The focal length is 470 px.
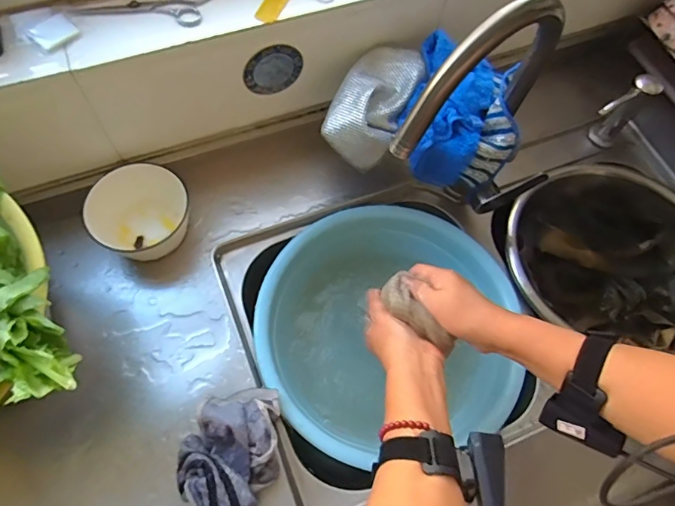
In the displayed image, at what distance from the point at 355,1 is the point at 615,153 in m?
0.487

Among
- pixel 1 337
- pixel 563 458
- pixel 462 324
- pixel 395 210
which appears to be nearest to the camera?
pixel 1 337

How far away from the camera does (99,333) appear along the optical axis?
0.573 m

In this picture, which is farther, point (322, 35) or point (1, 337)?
point (322, 35)

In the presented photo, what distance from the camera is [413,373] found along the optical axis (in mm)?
451

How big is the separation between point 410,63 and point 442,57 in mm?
39

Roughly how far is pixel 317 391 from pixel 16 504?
0.356 m

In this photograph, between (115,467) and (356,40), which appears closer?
(115,467)

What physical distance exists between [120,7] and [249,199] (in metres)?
0.270

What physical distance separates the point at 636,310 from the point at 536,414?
237mm

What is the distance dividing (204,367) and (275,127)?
34.0cm

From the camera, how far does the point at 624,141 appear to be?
0.763m

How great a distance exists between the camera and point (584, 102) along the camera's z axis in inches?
32.04

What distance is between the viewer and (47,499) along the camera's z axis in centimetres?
49.5

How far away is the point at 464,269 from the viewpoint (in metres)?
0.698

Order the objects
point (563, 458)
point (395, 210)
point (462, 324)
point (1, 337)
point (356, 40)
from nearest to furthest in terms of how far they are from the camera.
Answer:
1. point (1, 337)
2. point (462, 324)
3. point (563, 458)
4. point (356, 40)
5. point (395, 210)

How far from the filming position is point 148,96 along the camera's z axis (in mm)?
557

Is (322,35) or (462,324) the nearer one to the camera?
(462,324)

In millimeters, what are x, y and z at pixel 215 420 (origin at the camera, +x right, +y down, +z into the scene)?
(-129, 177, 497)

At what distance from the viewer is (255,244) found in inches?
25.99

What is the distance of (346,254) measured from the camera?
0.715m

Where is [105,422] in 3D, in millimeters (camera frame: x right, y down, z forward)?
(-266, 193, 534)

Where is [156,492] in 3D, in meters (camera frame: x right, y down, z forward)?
(-0.199, 0.263, 0.514)
